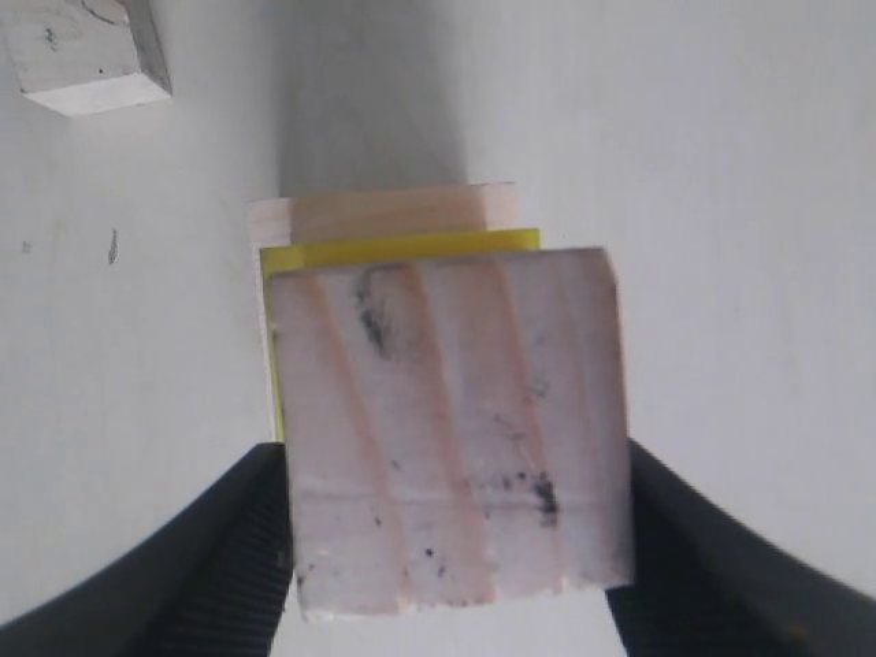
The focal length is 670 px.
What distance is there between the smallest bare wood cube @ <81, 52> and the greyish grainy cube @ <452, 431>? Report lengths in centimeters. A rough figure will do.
Approximately 22 centimetres
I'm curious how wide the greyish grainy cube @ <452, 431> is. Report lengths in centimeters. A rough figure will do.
Approximately 5 centimetres
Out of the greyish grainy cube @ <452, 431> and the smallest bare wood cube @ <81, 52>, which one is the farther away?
The smallest bare wood cube
